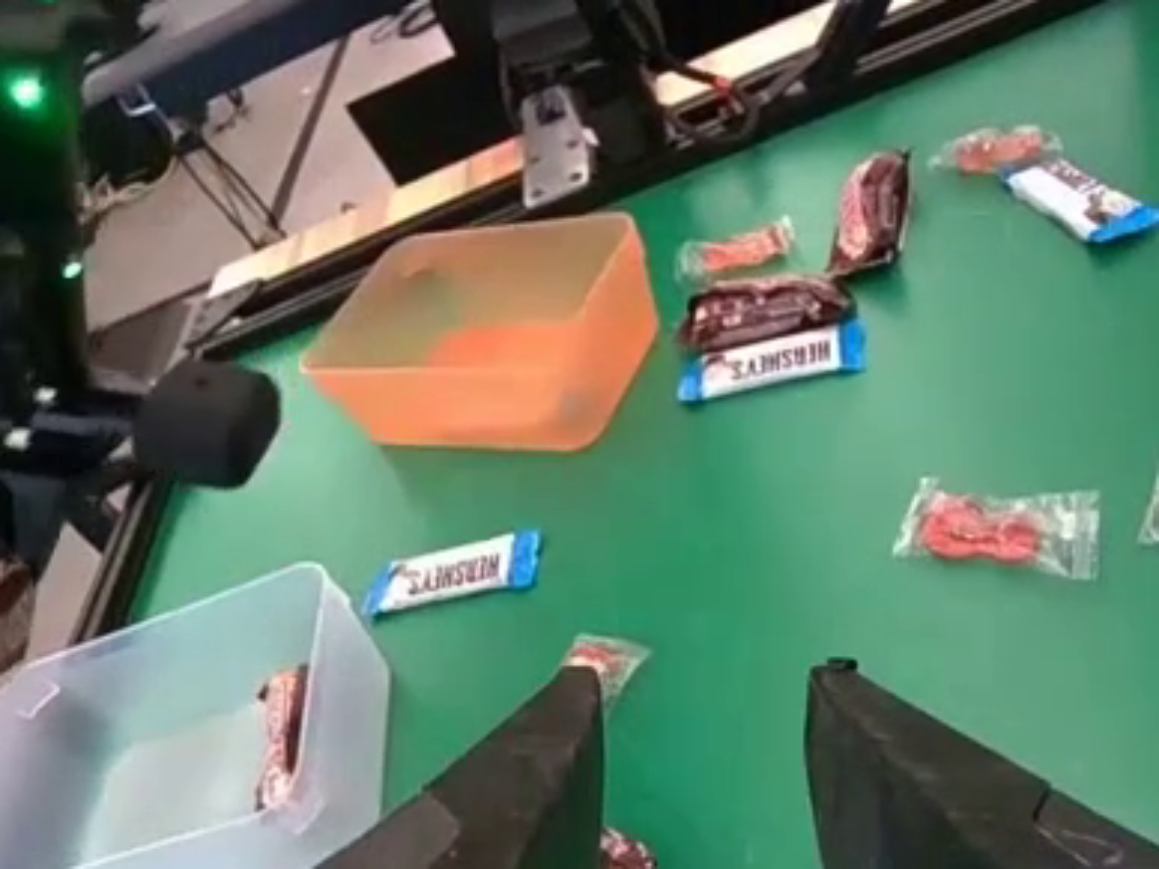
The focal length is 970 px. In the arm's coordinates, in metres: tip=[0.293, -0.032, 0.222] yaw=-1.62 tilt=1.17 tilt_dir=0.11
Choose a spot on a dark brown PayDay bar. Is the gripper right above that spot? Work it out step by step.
Dark brown PayDay bar: at (751, 309)
Spot straight below the gripper: below the picture
Offset right in the picture: about -0.008 m
Offset up in the picture: about 0.380 m
Picture right, in the arm's axes = (cos(yaw), sin(yaw)) = (cos(-1.62), sin(-1.62)) = (-0.049, -0.999)
Picture up, in the arm's axes = (-sin(yaw), cos(yaw)) = (0.999, -0.049)
Move = offset right * picture right + offset up * picture up = -0.008 * (-0.049, -0.999) + 0.380 * (0.999, -0.049) = (0.380, -0.011) m
Target = tip + move = (0.293, -0.032) + (0.380, -0.011) = (0.673, -0.043) m
Distance to move = sqrt(0.380^2 + (-0.011)^2) = 0.380 m
Lined up (within 0.02 m)? 0.380 >= 0.02, so no
